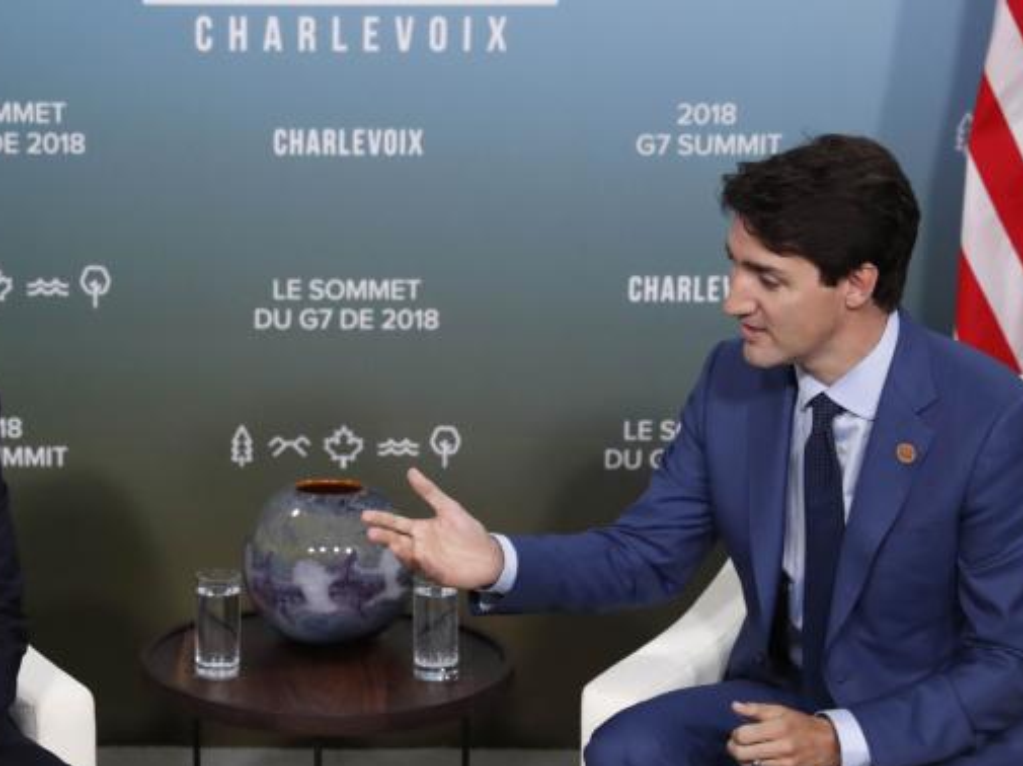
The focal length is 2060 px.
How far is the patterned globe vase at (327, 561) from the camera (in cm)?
299.2
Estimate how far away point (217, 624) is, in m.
2.961
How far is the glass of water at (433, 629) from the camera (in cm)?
295.5
